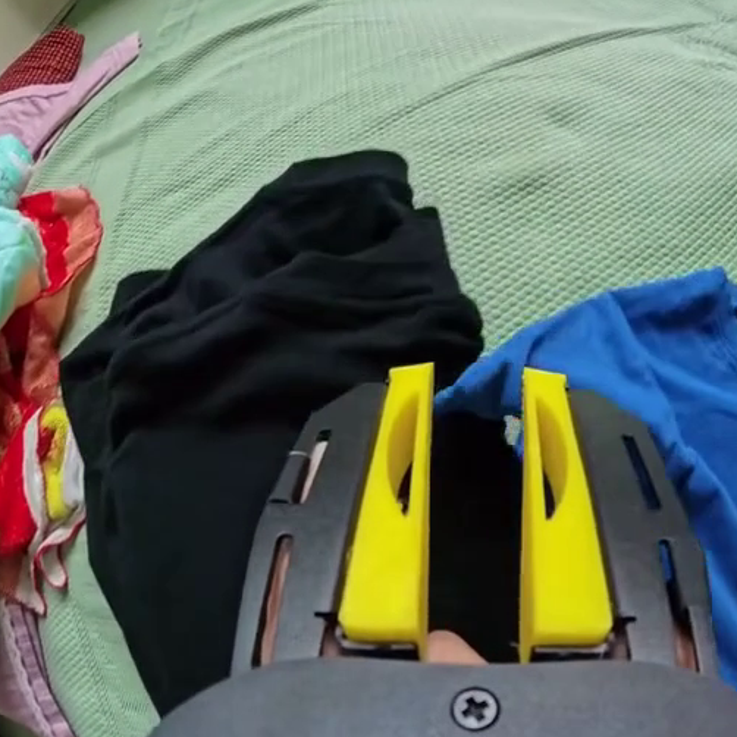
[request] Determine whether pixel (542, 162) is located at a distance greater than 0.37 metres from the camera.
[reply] No
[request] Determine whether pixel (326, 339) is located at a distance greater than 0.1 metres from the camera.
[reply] Yes
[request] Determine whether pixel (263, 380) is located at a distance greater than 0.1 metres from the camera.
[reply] Yes
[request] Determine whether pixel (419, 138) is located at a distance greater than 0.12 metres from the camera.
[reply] Yes
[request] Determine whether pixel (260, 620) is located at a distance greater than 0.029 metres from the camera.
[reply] Yes
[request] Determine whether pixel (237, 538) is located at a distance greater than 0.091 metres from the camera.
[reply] Yes
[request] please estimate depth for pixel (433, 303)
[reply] Roughly 0.181 metres
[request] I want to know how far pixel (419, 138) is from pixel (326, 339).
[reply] Roughly 0.204 metres
